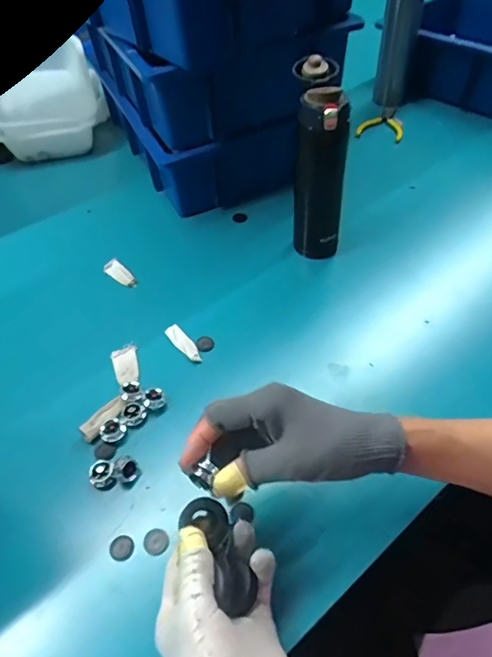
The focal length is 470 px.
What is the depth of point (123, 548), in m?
0.422
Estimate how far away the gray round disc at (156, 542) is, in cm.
42.4
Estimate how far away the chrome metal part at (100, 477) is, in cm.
46.7
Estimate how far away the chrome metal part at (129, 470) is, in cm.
46.2
